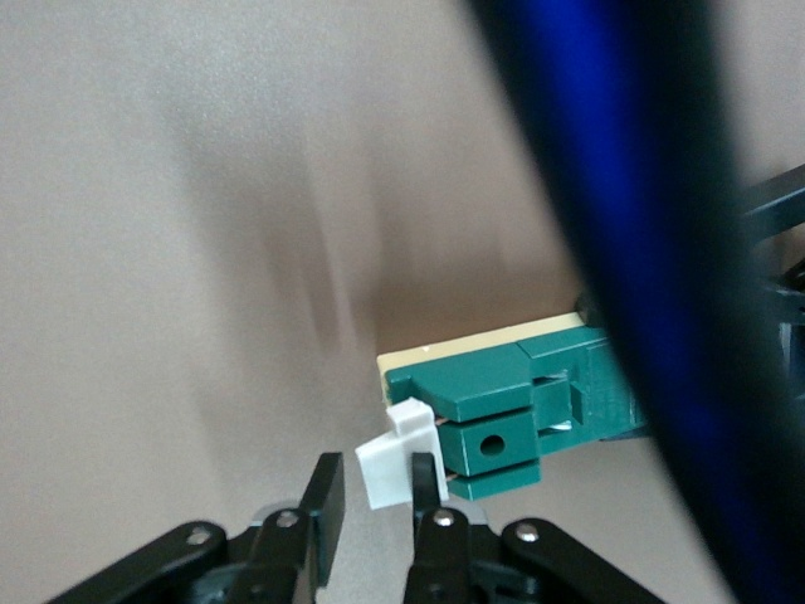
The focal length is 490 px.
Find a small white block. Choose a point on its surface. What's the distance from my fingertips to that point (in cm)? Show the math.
Where the fingertips would meet: at (373, 481), depth ≈ 16.4 cm
Small white block: at (384, 458), depth ≈ 15.6 cm
Forward = object depth - fingertip depth = 15.6 - 16.4 = -0.8 cm
Right of the fingertips ≈ 0.4 cm
Down from the fingertips ≈ -1.0 cm
Distance = √(forward² + right² + down²) = √((-0.8)² + 0.4² + (-1.0)²) = 1.3 cm
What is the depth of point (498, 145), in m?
0.18
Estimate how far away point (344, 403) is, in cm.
19.9
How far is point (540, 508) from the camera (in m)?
0.23
